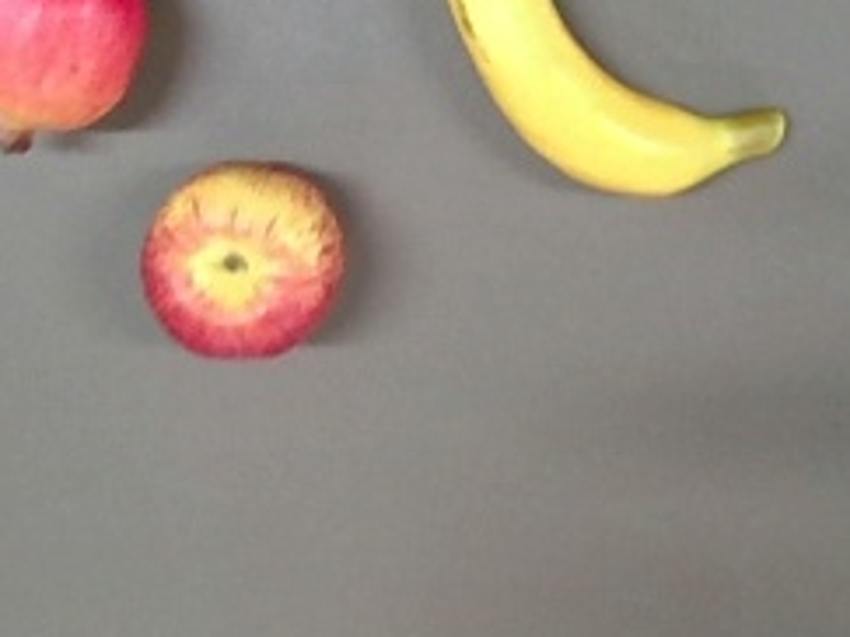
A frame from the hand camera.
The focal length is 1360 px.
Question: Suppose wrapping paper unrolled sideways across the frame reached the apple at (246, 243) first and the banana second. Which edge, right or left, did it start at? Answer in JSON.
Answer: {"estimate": "left"}

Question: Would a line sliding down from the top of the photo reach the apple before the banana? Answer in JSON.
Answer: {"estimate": "no"}

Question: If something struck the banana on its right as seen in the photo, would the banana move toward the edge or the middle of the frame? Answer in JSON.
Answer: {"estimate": "the middle"}

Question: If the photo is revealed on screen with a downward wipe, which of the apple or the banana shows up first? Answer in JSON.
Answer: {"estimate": "the banana"}

